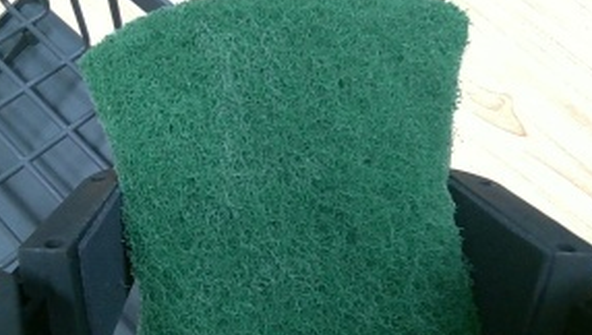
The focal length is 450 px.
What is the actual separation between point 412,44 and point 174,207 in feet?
0.169

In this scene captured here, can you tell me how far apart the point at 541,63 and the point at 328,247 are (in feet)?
0.877

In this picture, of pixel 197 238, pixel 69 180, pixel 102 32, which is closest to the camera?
pixel 197 238

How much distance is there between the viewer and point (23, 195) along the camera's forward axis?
173 millimetres

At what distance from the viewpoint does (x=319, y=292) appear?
0.075 meters

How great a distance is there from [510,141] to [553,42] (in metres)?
0.088

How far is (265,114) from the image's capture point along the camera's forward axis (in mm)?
79

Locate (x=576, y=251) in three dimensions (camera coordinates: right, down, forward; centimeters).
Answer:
(4.1, 1.2, 7.1)

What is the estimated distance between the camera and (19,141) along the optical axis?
17.7 centimetres

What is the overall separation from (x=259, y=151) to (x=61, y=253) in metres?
0.035

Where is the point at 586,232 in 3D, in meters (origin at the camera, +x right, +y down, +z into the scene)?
(0.145, 0.033, 0.241)

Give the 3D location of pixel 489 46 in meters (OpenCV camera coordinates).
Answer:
(0.116, -0.073, 0.289)

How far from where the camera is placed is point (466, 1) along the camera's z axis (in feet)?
0.996

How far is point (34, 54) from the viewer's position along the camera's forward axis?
0.613 feet

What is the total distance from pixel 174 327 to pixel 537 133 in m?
0.248

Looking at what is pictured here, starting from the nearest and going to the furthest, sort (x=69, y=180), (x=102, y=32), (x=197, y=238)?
(x=197, y=238)
(x=69, y=180)
(x=102, y=32)

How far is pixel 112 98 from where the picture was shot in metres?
0.080

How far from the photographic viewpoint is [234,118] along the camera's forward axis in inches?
3.08

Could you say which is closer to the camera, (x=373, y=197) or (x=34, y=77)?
(x=373, y=197)

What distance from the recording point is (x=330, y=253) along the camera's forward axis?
7.6 centimetres

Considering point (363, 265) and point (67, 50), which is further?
point (67, 50)

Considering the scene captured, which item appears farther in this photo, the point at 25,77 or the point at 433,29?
the point at 25,77
